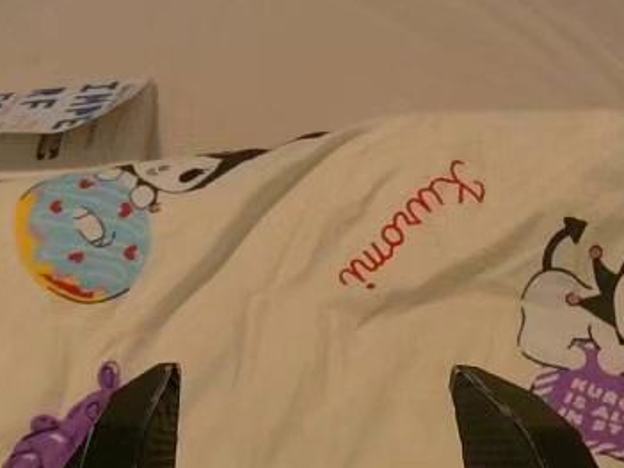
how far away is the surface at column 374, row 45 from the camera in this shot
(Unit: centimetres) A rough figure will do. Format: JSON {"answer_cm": 82}
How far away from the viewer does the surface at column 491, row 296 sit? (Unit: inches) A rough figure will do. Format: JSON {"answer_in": 21}
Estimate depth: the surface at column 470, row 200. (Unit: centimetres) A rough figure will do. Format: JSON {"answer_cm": 57}
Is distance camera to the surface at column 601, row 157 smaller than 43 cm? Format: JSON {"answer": false}
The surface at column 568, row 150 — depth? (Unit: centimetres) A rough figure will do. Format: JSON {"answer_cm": 59}
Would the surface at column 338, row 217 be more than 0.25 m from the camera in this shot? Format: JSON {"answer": true}
